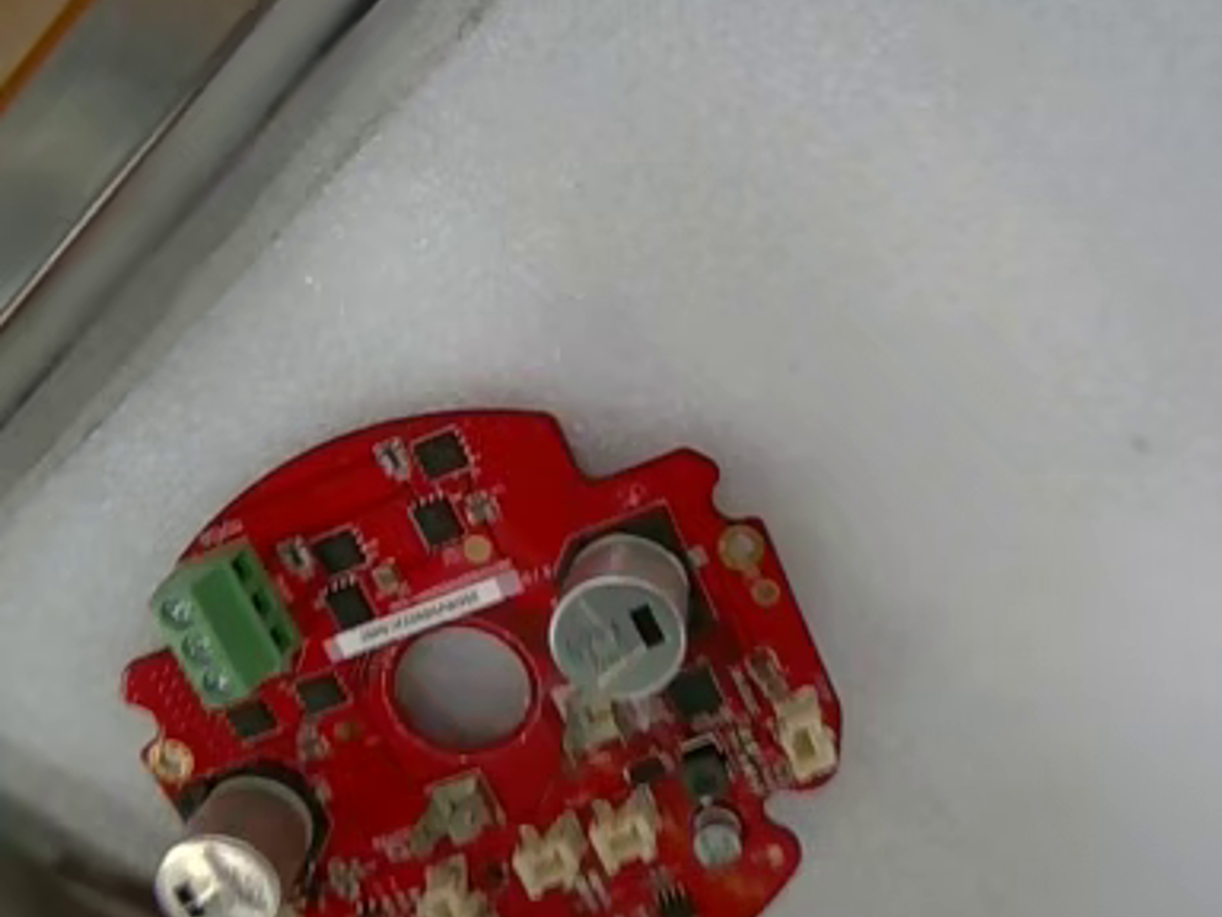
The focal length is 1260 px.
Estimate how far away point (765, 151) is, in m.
0.145
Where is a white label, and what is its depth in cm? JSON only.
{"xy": [428, 616], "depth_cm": 16.2}
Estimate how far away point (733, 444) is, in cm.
16.1
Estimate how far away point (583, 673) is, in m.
0.146
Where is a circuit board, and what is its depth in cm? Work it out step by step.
Pixel: (587, 848)
Edges: (300, 795), (786, 587)
Span in pixels = √((786 - 300)² + (795 - 587)²) = 529 px
Physical span ≈ 7.3 cm
Depth = focal length · physical span / span in pixels = 1260 · 7.3 / 529 = 17.4 cm
